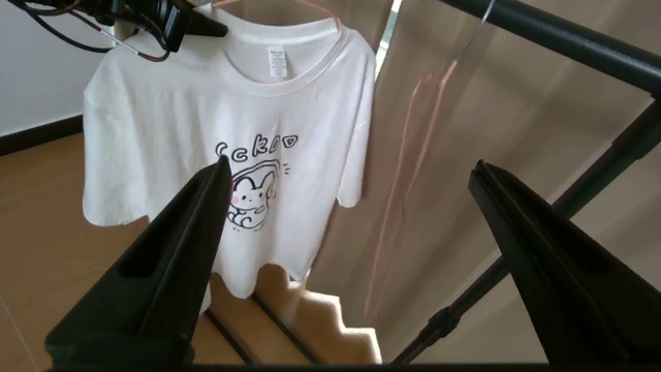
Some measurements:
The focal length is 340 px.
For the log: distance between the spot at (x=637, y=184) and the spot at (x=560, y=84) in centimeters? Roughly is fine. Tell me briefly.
The distance is about 19cm.
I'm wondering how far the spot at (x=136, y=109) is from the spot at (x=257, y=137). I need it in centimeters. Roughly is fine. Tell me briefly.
Around 20cm.
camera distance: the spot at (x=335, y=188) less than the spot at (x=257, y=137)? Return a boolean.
False
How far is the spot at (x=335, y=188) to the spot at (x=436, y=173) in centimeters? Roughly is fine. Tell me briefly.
~23cm
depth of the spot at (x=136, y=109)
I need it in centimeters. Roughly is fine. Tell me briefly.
Roughly 48cm.
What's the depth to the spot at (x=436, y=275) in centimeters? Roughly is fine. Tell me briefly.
It's about 88cm away.
